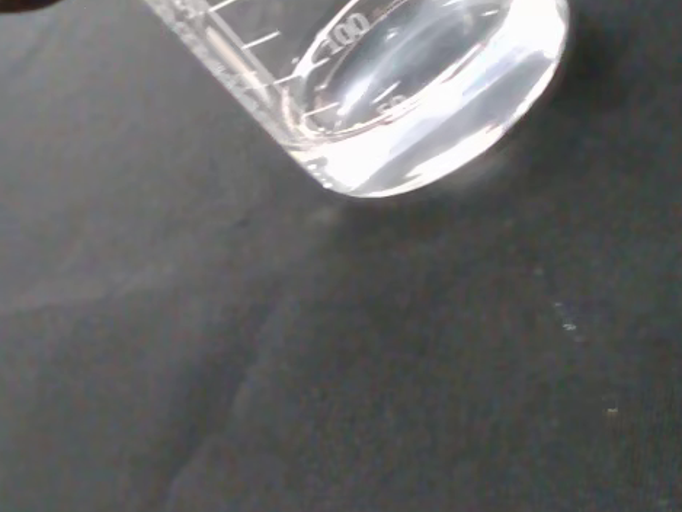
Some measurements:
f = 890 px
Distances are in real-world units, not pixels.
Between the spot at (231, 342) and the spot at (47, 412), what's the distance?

2.3 inches.

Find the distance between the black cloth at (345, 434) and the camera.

5.9 inches.

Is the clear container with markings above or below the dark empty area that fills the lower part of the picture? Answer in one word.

Above

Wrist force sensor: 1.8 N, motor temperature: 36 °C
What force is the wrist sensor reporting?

1.8 N

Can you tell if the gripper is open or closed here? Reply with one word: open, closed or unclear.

Unclear

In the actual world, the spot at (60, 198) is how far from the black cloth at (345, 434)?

7.0 inches.

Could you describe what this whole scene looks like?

A clear, graduated beaker with white markings appears tilted at the top of the view, with its rounded base catching bright reflections. The rest of the picture is a dark grey or black surface with soft creases and a few pale specks. A small dark, blurry shape pokes in at the top left corner.

